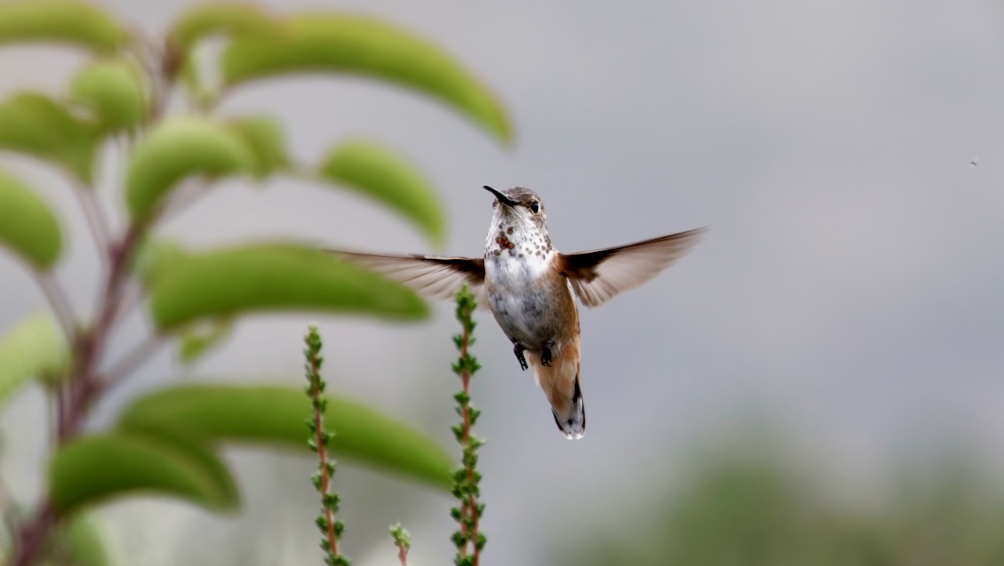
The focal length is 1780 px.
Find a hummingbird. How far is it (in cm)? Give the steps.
Location: (535, 290)
Endpoints: (330, 251), (649, 279)
Span in the image = √((649 − 330)² + (279 − 251)²) = 320 px
Physical span ≈ 9.5 cm
Depth = focal length × physical span / span in the image = 1780 × 9.5 / 320 = 52.8 cm
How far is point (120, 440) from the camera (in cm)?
54.9
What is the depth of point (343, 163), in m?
0.633
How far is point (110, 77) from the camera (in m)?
0.593
